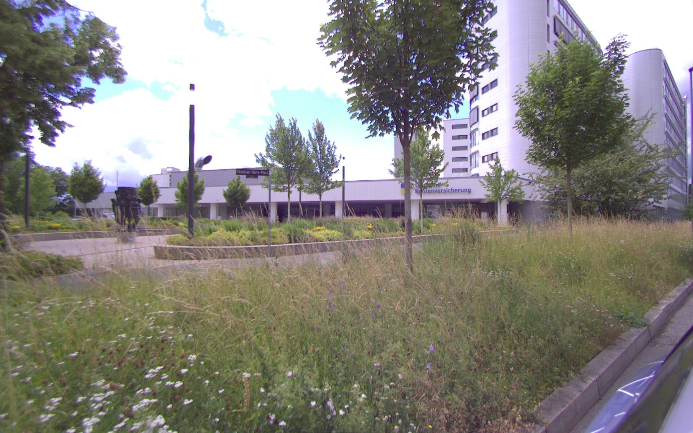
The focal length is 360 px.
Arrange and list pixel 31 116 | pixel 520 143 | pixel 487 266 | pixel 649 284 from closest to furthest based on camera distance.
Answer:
pixel 649 284 < pixel 487 266 < pixel 31 116 < pixel 520 143

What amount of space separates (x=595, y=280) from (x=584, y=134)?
244 inches

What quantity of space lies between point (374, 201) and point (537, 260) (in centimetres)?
4407

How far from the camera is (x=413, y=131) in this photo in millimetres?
6033

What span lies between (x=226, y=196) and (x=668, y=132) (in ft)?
254

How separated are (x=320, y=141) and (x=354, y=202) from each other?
30583mm

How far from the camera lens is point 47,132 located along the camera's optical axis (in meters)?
11.0

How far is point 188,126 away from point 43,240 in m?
16.2

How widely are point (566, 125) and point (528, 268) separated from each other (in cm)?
646

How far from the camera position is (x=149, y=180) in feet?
120

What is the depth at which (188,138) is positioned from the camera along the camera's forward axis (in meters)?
13.5

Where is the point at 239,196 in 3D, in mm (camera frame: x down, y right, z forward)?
(-1755, -11870, 41403)

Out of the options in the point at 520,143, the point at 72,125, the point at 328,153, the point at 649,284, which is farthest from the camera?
the point at 520,143

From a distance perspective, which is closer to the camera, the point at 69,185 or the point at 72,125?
the point at 72,125

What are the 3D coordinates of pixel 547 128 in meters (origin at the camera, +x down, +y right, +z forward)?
(-2.54, 6.47, 11.29)

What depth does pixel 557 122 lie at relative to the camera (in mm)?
11378

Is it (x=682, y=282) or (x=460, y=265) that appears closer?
(x=460, y=265)

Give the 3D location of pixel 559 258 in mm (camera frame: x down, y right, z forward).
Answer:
(865, 4222, 6963)

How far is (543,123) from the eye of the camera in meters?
12.2

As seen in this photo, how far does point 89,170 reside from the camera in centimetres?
3098

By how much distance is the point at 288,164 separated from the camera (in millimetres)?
20718

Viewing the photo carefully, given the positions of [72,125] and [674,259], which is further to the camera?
[72,125]

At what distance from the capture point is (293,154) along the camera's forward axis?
19.5 m
